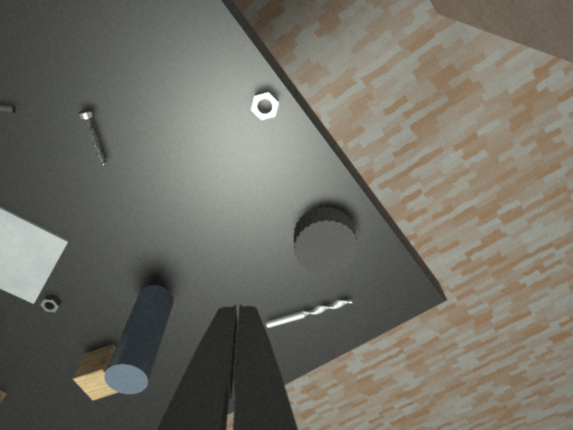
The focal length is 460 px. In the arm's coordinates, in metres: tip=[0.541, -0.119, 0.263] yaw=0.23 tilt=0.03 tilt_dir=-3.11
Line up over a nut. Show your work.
Nut: pixel (261, 112)
Going straight down, the gripper lands at: (265, 97)
Error right in the image ≈ -0.003 m
Error up in the image ≈ -0.008 m
Image right, in the arm's axes = (cos(yaw), sin(yaw)) = (cos(0.23), sin(0.23)) = (0.974, 0.228)
Image up, in the arm's axes = (-sin(yaw), cos(yaw)) = (-0.228, 0.974)
Move = error right × image right + error up × image up = -0.003 × (0.974, 0.228) + (-0.008) × (-0.228, 0.974) = (-0.001, -0.008) m
Goal = tip + move = (0.541, -0.119) + (-0.001, -0.008) = (0.540, -0.127) m
Length of the move = √((-0.001)² + (-0.008)²) = 0.008 m
Already lined up (within 0.02 m)? 0.008 < 0.02, so yes
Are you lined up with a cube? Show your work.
Cube: pixel (95, 373)
Going straight down, the gripper lands at: (265, 97)
Error right in the image ≈ -0.151 m
Error up in the image ≈ -0.223 m
Image right, in the arm's axes = (cos(yaw), sin(yaw)) = (cos(0.23), sin(0.23)) = (0.974, 0.228)
Image up, in the arm's axes = (-sin(yaw), cos(yaw)) = (-0.228, 0.974)
Move = error right × image right + error up × image up = -0.151 × (0.974, 0.228) + (-0.223) × (-0.228, 0.974) = (-0.096, -0.252) m
Goal = tip + move = (0.541, -0.119) + (-0.096, -0.252) = (0.445, -0.371) m
Length of the move = √((-0.096)² + (-0.252)²) = 0.270 m
Lined up (within 0.02 m)? 0.270 ≥ 0.02, so no
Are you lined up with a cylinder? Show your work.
Cylinder: pixel (140, 341)
Going straight down, the gripper lands at: (265, 97)
Error right in the image ≈ -0.093 m
Error up in the image ≈ -0.155 m
Image right, in the arm's axes = (cos(yaw), sin(yaw)) = (cos(0.23), sin(0.23)) = (0.974, 0.228)
Image up, in the arm's axes = (-sin(yaw), cos(yaw)) = (-0.228, 0.974)
Move = error right × image right + error up × image up = -0.093 × (0.974, 0.228) + (-0.155) × (-0.228, 0.974) = (-0.055, -0.172) m
Goal = tip + move = (0.541, -0.119) + (-0.055, -0.172) = (0.486, -0.291) m
Length of the move = √((-0.055)² + (-0.172)²) = 0.181 m
Lined up (within 0.02 m)? 0.181 ≥ 0.02, so no
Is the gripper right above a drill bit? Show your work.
Drill bit: pixel (303, 313)
Going straight down, the gripper lands at: (265, 97)
Error right in the image ≈ 0.026 m
Error up in the image ≈ -0.183 m
Image right, in the arm's axes = (cos(yaw), sin(yaw)) = (cos(0.23), sin(0.23)) = (0.974, 0.228)
Image up, in the arm's axes = (-sin(yaw), cos(yaw)) = (-0.228, 0.974)
Move = error right × image right + error up × image up = 0.026 × (0.974, 0.228) + (-0.183) × (-0.228, 0.974) = (0.067, -0.172) m
Goal = tip + move = (0.541, -0.119) + (0.067, -0.172) = (0.608, -0.291) m
Length of the move = √(0.067² + (-0.172)²) = 0.185 m
Lined up (within 0.02 m)? 0.185 ≥ 0.02, so no
